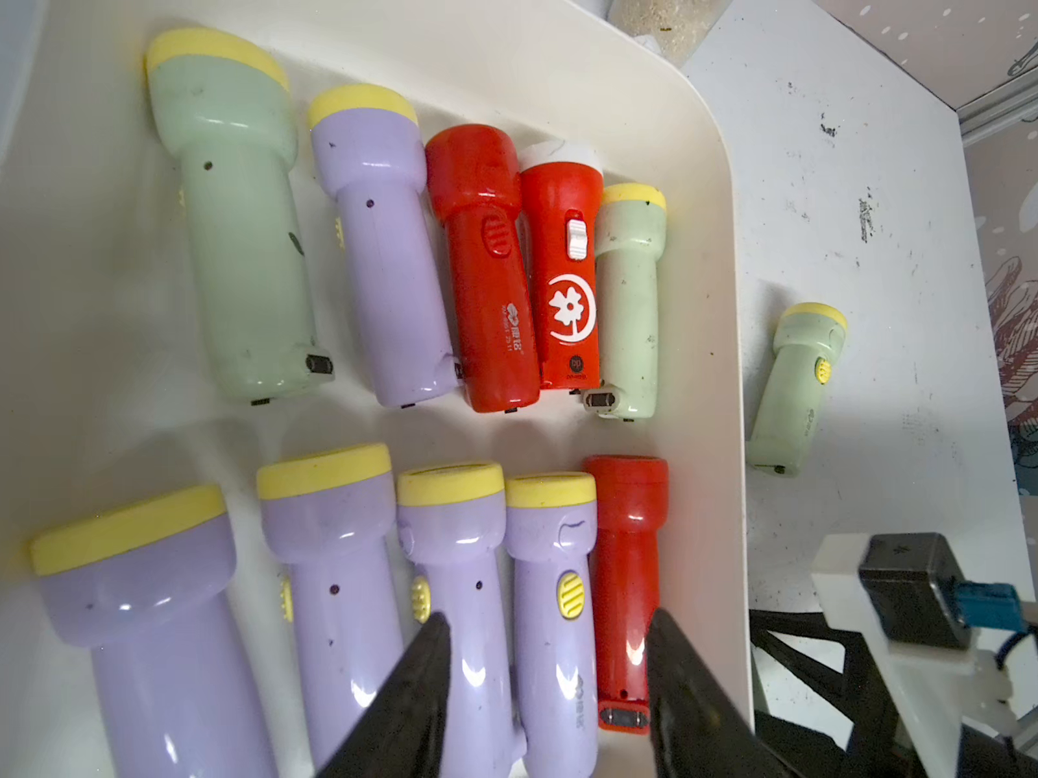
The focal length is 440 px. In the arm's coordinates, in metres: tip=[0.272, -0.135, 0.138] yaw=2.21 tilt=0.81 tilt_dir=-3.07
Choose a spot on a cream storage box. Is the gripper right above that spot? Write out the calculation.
Cream storage box: at (700, 133)
Spot straight below the gripper: (440, 561)
Offset right in the picture ≈ 0.123 m
Offset up in the picture ≈ 0.195 m
Picture right, in the arm's axes = (cos(yaw), sin(yaw)) = (cos(2.21), sin(2.21)) = (-0.597, 0.803)
Picture up, in the arm's axes = (-sin(yaw), cos(yaw)) = (-0.803, -0.597)
Move = offset right * picture right + offset up * picture up = 0.123 * (-0.597, 0.803) + 0.195 * (-0.803, -0.597) = (-0.230, -0.018) m
Goal = tip + move = (0.272, -0.135) + (-0.230, -0.018) = (0.042, -0.153) m
Length of the move = sqrt((-0.230)^2 + (-0.018)^2) = 0.231 m
Lined up (within 0.02 m)? 0.231 >= 0.02, so no
